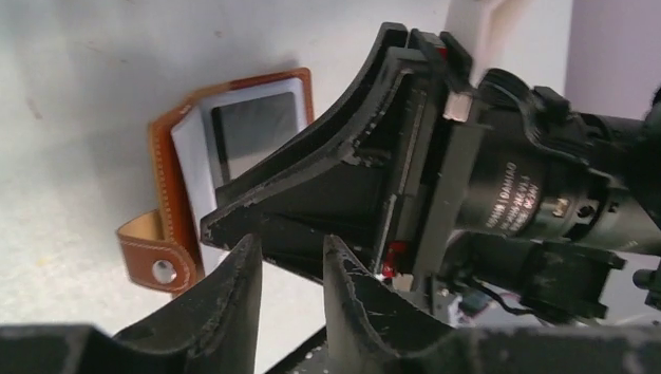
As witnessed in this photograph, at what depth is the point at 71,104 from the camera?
0.676ft

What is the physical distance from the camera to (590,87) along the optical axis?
0.690 metres

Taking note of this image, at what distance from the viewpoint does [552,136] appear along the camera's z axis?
18.0 cm

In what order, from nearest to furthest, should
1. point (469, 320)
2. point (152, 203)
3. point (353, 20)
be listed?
point (152, 203)
point (353, 20)
point (469, 320)

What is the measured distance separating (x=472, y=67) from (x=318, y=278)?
106 mm

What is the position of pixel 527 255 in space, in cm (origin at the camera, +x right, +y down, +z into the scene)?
(20.7, 7.2, 49.5)

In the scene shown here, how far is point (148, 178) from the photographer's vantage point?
0.796ft

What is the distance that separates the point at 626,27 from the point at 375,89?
618mm

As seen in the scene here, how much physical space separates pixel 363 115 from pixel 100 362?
145 mm

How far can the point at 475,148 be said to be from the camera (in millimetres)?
162

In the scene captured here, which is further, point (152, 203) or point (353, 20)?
point (353, 20)

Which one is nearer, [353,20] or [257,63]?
[257,63]

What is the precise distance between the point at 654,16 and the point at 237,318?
0.714 metres

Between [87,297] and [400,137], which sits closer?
[400,137]

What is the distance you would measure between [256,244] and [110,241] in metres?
0.141

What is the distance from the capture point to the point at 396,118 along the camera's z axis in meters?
0.165

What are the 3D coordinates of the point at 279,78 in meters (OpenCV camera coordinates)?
(-0.033, -0.068, 0.285)

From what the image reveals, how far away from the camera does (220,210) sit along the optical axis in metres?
0.200

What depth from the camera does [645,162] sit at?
6.33 inches

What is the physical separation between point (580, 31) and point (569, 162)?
59.1cm

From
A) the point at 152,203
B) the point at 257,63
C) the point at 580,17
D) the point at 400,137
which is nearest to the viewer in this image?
the point at 400,137

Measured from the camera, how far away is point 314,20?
0.302 meters

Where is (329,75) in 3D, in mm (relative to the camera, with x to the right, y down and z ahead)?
(-1, -79, 325)
